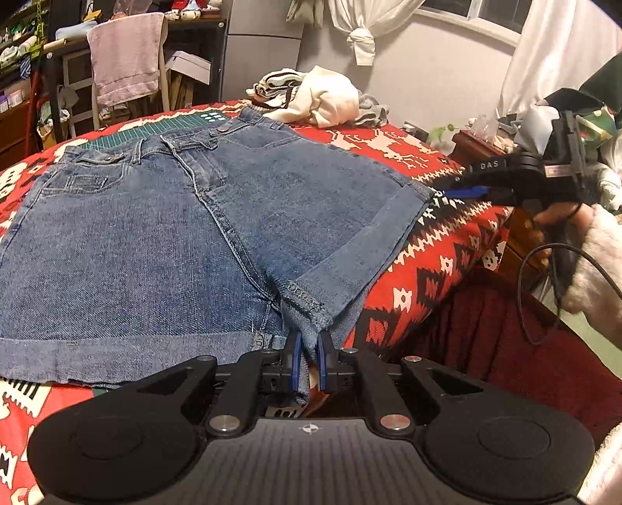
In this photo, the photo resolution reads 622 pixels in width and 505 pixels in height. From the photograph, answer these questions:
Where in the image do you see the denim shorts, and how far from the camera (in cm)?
(187, 233), 22.5 cm

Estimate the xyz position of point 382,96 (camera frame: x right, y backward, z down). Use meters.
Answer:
(0.376, -1.305, -0.927)

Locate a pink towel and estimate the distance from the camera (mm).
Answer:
(126, 54), 683 mm

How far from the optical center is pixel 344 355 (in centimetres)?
10.8

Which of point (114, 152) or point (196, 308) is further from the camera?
point (114, 152)

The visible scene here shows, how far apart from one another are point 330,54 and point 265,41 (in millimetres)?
396

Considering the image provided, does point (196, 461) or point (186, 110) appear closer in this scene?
point (196, 461)

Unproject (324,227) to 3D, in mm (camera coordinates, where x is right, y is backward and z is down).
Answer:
(11, -259, -39)

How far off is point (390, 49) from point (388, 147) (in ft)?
3.73

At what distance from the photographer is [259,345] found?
165 millimetres

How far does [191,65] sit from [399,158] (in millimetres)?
1428

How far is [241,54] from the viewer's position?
1.26 meters

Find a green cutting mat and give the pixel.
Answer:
(156,130)

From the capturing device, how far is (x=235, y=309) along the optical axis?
0.18m

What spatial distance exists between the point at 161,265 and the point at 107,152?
27.4 cm

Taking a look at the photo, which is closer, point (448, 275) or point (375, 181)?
point (448, 275)

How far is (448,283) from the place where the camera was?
0.896 feet

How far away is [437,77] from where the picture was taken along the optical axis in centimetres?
102.6

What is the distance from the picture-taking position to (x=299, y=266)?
21.5 cm

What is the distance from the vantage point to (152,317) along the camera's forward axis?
0.17m
